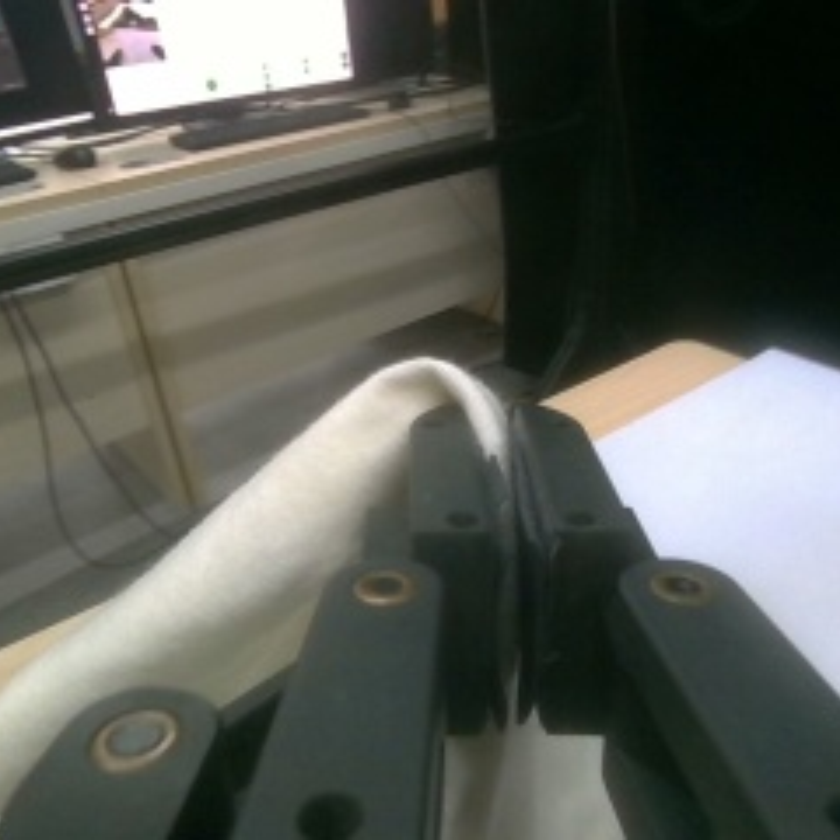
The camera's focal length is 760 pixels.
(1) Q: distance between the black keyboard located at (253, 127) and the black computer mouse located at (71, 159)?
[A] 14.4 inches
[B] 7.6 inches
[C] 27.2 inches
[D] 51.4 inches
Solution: [A] 14.4 inches
